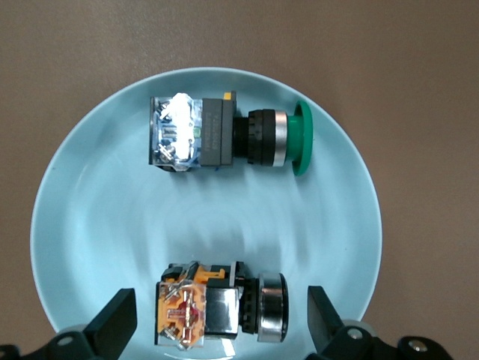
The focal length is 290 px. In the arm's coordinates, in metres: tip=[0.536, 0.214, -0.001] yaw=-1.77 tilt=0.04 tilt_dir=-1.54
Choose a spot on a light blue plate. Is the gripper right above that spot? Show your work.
Light blue plate: at (90, 224)
Going straight down, the gripper lands at: (223, 293)
Gap right in the picture: about -0.075 m
Gap up in the picture: about 0.040 m
Picture right, in the arm's axes = (cos(yaw), sin(yaw)) = (cos(-1.77), sin(-1.77)) = (-0.198, -0.980)
Picture up, in the arm's axes = (-sin(yaw), cos(yaw)) = (0.980, -0.198)
Move = gap right * picture right + gap up * picture up = -0.075 * (-0.198, -0.980) + 0.040 * (0.980, -0.198) = (0.054, 0.066) m
New position = tip + move = (0.536, 0.214) + (0.054, 0.066) = (0.590, 0.280) m
Length of the move = sqrt(0.054^2 + 0.066^2) = 0.085 m
Lined up (within 0.02 m)? 0.085 >= 0.02, so no
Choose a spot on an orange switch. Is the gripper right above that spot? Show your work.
Orange switch: at (195, 309)
Going straight down, the gripper lands at: (223, 293)
Gap right in the picture: about -0.013 m
Gap up in the picture: about 0.000 m
Picture right, in the arm's axes = (cos(yaw), sin(yaw)) = (cos(-1.77), sin(-1.77)) = (-0.198, -0.980)
Picture up, in the arm's axes = (-sin(yaw), cos(yaw)) = (0.980, -0.198)
Move = gap right * picture right + gap up * picture up = -0.013 * (-0.198, -0.980) + 0.000 * (0.980, -0.198) = (0.003, 0.013) m
New position = tip + move = (0.536, 0.214) + (0.003, 0.013) = (0.539, 0.227) m
Length of the move = sqrt(0.003^2 + 0.013^2) = 0.013 m
Lined up (within 0.02 m)? 0.013 < 0.02, so yes
